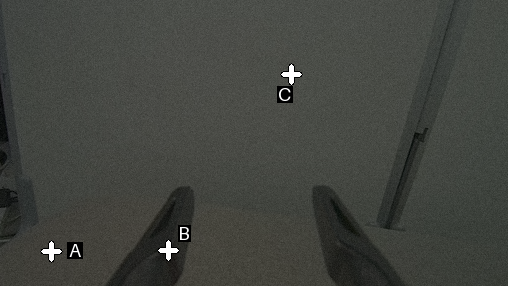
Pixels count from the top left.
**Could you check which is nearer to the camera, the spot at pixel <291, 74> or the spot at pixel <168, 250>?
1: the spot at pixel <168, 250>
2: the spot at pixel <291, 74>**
1

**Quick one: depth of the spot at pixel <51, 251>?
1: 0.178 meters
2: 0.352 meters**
2

